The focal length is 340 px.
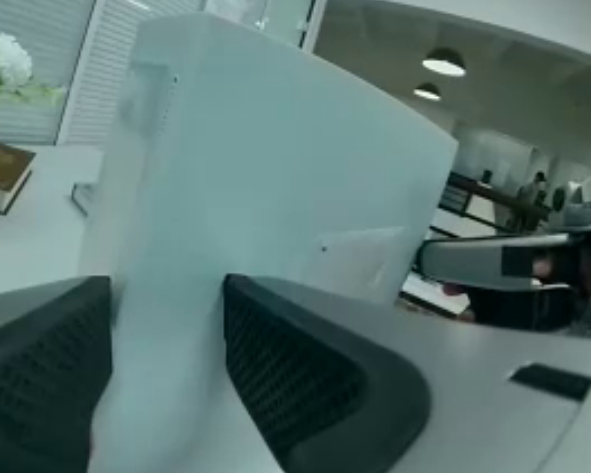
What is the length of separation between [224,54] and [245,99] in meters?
0.017

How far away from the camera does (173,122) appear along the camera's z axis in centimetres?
9.7

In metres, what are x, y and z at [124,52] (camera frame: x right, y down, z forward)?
(-0.532, -0.578, 0.883)

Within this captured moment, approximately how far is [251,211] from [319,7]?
2944 mm

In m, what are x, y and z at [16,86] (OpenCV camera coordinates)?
(-0.267, -0.132, 0.232)

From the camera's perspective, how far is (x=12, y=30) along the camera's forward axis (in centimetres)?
50.4

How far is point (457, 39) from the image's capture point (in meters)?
4.677

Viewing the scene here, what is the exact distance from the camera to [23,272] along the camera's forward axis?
1.217ft

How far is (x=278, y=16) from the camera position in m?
1.925

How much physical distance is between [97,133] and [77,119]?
0.379 ft

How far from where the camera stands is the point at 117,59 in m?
0.875

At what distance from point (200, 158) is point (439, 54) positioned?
15.634ft

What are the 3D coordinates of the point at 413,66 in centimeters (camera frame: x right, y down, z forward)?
(197.4, -246.6, 504.9)

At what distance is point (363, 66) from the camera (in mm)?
5078

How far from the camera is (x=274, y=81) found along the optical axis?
11.4 centimetres

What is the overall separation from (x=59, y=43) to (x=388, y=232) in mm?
936

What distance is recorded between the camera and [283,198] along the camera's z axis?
0.138 metres
